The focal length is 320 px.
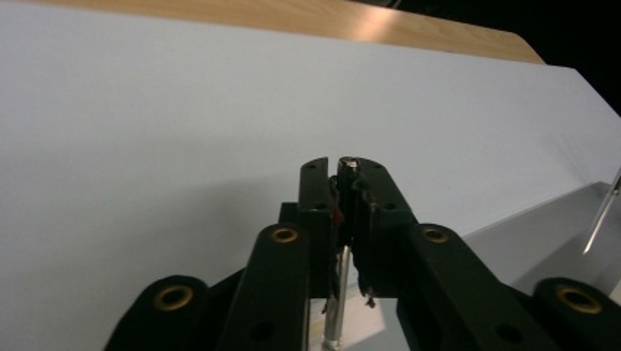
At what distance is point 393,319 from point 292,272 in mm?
79

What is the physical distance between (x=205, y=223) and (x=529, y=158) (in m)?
0.266

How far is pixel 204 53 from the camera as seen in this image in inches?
6.79

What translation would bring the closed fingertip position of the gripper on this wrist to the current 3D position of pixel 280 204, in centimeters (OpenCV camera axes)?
(-2.3, 1.1, 3.2)

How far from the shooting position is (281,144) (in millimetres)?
162

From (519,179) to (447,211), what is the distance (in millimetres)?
96

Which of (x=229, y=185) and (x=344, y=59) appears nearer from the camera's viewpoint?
(x=229, y=185)

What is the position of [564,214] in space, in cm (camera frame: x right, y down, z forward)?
(19.4, 2.9, 24.1)

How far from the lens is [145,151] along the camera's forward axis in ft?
0.427

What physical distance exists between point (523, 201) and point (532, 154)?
6.7 cm

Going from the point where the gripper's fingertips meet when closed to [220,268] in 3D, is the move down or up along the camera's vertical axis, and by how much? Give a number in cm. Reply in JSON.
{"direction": "down", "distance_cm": 3.3}

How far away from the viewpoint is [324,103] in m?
0.192

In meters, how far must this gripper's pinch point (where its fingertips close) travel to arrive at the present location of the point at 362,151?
0.077

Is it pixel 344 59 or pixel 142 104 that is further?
pixel 344 59

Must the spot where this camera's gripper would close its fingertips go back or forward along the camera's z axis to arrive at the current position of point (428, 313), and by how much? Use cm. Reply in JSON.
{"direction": "back", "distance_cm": 4.9}

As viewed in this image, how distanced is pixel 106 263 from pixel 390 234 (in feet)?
0.303

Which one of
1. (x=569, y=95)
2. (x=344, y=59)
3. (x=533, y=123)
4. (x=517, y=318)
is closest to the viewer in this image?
(x=517, y=318)

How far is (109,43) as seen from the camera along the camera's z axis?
150 mm

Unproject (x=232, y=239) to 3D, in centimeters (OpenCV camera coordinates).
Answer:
(-3.1, 2.5, 12.6)

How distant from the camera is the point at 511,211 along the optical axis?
214 millimetres

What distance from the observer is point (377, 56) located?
24.6cm

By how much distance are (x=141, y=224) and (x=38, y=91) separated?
0.069 meters

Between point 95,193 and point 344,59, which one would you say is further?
point 344,59

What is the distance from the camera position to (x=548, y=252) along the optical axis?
0.205 meters

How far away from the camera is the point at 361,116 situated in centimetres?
20.0

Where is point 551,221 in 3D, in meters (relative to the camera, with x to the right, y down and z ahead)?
(0.174, 0.033, 0.227)

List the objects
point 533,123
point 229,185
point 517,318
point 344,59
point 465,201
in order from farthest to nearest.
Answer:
1. point 533,123
2. point 344,59
3. point 465,201
4. point 229,185
5. point 517,318
